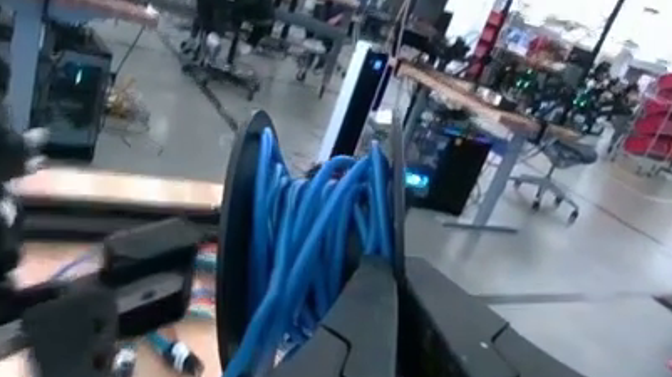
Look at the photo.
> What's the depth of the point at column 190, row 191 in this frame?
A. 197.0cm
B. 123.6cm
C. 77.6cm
C
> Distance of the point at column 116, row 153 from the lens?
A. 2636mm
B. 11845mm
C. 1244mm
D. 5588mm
A
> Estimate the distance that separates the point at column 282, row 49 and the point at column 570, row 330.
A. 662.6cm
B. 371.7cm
B
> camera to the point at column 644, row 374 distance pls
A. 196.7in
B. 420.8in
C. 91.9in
C
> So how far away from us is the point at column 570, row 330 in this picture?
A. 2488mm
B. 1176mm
A
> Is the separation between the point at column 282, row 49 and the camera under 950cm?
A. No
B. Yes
B
